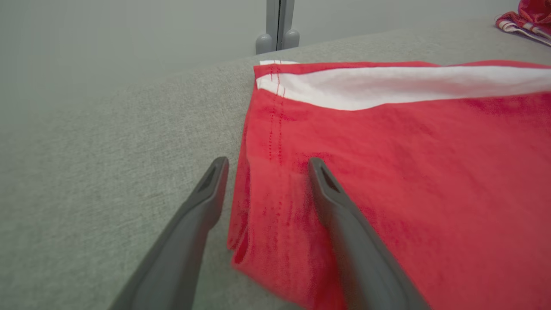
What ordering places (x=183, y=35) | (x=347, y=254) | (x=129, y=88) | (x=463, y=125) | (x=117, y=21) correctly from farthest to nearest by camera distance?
1. (x=183, y=35)
2. (x=117, y=21)
3. (x=129, y=88)
4. (x=463, y=125)
5. (x=347, y=254)

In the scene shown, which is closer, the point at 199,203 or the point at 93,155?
the point at 199,203

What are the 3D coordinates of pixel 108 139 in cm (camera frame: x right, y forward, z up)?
(-11.1, 13.9, 0.6)

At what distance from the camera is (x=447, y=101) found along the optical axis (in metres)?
0.137

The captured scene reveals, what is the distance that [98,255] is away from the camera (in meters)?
0.095

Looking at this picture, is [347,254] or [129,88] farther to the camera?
[129,88]

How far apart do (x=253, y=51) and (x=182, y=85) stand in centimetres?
36.1

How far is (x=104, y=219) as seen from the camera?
105 mm

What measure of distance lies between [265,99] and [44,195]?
140mm

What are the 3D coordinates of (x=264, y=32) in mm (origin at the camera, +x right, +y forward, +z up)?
(-23, 471, 261)

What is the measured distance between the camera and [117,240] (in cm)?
9.8

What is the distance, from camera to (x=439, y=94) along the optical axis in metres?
0.138

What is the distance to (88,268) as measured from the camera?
0.091m

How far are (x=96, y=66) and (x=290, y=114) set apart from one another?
0.459 meters

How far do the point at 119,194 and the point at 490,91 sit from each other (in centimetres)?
23.7

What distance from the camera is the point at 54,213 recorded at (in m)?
0.106

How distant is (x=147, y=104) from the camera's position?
0.164m
